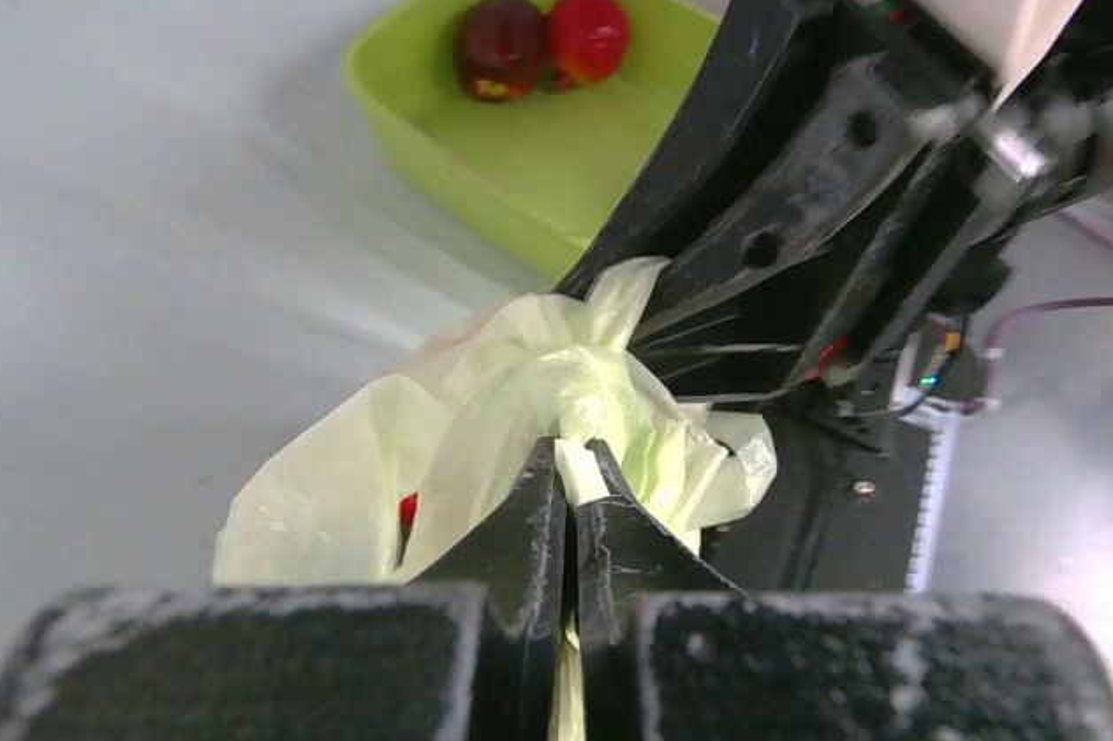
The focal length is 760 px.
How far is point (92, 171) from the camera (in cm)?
52.7
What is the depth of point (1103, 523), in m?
0.511
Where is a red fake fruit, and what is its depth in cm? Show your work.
Location: (499, 44)
Endpoints: (456, 46), (543, 46)
Size in the image = 543 − 456 = 87 px
Physical size ≈ 6.7 cm
Depth = focal length × physical size / size in the image = 760 × 6.7 / 87 = 58.5 cm
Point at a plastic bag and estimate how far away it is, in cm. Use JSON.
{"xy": [530, 375], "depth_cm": 15.9}
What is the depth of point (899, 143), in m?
0.145
